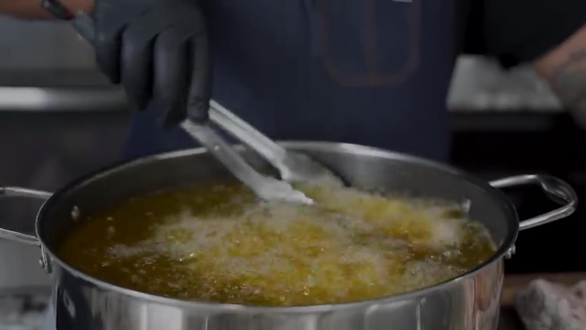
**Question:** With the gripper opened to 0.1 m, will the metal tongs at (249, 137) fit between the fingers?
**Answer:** yes

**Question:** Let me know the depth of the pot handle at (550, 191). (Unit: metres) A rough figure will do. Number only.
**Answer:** 0.82

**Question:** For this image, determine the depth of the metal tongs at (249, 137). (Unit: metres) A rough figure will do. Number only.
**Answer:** 0.88

